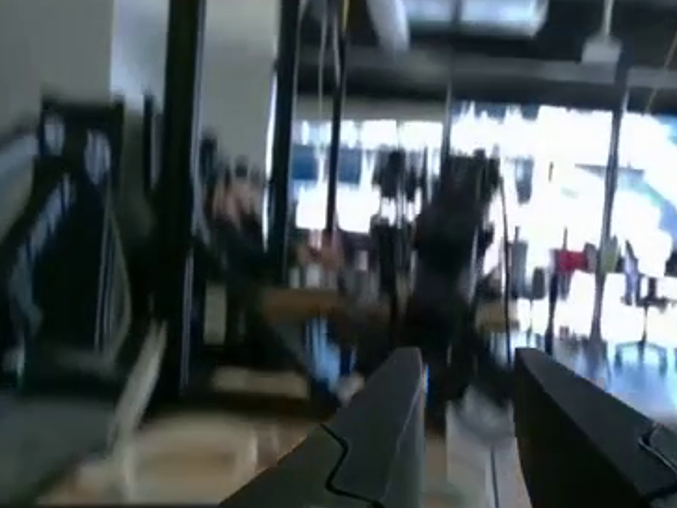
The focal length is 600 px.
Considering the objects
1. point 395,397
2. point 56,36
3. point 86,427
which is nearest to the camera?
point 395,397

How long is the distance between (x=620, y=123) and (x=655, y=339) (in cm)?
146.3

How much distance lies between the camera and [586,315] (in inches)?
153.76

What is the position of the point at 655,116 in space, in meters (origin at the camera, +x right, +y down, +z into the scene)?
(2.085, -0.912, 3.768)

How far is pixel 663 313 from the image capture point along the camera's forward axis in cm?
378.2

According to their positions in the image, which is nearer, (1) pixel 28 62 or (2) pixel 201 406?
(2) pixel 201 406

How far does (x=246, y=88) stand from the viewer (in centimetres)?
323.3

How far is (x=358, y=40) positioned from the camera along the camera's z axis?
406.4cm

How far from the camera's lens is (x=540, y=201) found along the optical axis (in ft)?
12.945

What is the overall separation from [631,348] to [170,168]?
3.819m

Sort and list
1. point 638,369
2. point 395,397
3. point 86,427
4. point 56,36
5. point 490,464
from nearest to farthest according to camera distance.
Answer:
point 395,397
point 490,464
point 86,427
point 56,36
point 638,369

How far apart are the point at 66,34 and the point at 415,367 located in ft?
12.690

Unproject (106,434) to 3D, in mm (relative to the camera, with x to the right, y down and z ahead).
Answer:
(-266, 211, 739)

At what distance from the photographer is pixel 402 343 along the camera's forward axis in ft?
1.877

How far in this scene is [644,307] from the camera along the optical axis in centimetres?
381.0

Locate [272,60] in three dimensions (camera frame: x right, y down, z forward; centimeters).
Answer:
(-32.3, -98.6, 321.0)

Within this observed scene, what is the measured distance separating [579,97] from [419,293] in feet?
12.377

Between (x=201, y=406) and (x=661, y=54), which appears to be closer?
(x=201, y=406)

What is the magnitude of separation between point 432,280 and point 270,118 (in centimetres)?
280.2

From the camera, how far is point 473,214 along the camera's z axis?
56.7cm

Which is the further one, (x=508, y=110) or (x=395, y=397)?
(x=508, y=110)

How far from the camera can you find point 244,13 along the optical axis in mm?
3203
